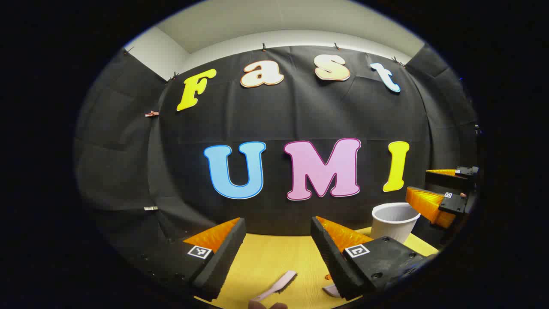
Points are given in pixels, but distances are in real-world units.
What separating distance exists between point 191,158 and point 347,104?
88.2 centimetres

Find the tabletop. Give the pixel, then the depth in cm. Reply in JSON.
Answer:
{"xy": [266, 262], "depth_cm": 44.9}

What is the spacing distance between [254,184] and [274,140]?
250 mm

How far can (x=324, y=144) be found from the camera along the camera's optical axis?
0.60 meters

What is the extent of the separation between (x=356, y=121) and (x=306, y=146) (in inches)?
11.83

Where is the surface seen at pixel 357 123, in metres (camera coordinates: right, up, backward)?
(0.414, 0.197, -0.571)

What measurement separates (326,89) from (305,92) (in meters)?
0.12

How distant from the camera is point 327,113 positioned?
58.7cm

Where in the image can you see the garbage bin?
[394,221]

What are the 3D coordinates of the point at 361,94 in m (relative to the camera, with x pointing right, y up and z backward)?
(0.468, 0.388, -0.552)

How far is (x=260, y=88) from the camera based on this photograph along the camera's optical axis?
60.8 centimetres

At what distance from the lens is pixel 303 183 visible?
1.994ft

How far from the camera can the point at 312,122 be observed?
59.4cm

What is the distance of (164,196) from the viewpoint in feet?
2.02

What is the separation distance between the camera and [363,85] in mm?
544

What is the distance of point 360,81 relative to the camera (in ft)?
1.78
